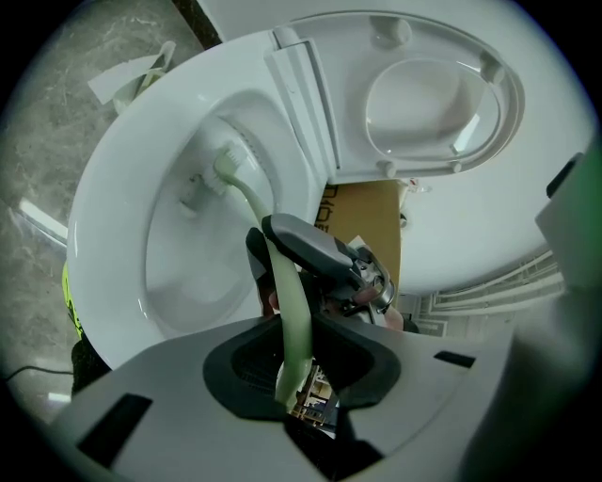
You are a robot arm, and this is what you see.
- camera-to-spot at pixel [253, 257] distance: 5 inches
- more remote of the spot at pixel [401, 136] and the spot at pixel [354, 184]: the spot at pixel [354, 184]
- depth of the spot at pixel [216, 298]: 11 inches
